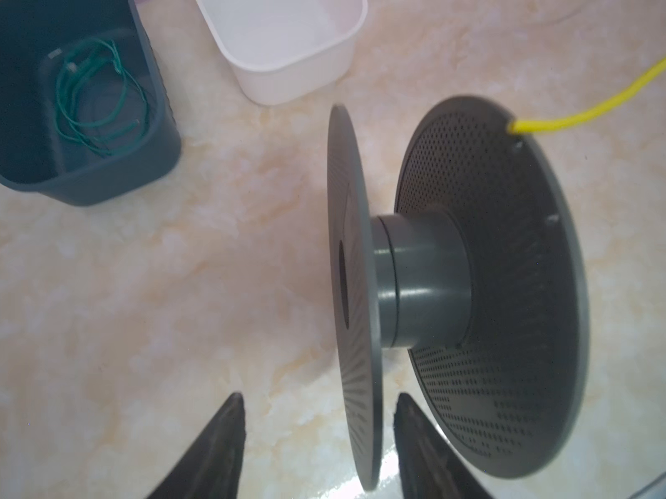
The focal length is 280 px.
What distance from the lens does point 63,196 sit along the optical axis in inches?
10.05

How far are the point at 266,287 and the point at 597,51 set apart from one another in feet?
1.62

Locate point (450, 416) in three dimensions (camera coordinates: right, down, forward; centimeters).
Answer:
(6.3, 8.5, 15.7)

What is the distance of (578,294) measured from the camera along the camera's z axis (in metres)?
0.09

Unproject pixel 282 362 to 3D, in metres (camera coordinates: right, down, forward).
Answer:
(-0.050, 0.100, 0.264)

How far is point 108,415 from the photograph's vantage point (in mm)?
245

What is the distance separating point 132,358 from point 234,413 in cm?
24.6

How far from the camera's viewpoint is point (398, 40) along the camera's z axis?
36.9 centimetres

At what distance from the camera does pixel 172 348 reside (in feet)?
0.86

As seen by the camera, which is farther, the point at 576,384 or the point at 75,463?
the point at 75,463

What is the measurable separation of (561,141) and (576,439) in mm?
289

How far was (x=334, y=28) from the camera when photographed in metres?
0.37

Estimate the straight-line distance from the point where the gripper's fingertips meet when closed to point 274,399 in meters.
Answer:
0.19

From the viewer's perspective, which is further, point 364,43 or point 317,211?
point 364,43

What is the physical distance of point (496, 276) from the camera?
0.12 m

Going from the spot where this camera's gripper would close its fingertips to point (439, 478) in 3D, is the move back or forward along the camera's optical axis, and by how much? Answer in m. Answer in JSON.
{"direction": "back", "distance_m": 0.031}

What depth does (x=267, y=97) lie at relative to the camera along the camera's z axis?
1.025 ft

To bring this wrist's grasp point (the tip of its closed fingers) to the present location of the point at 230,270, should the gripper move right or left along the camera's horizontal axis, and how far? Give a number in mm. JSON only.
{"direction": "left", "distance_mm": 100}

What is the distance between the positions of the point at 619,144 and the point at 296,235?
38.4cm

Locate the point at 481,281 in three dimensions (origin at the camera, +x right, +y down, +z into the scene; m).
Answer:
(0.067, 0.014, 0.131)

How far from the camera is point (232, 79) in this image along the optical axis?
343 millimetres

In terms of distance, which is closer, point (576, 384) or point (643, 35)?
point (576, 384)

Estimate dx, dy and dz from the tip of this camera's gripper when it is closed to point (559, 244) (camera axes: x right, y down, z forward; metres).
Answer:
(0.080, -0.052, 0.002)

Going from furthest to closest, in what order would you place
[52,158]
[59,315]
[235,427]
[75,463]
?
1. [52,158]
2. [59,315]
3. [75,463]
4. [235,427]

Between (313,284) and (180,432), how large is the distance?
17.3 cm

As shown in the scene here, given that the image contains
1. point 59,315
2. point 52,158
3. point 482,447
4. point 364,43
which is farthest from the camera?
point 364,43

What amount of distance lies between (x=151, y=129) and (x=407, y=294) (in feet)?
0.85
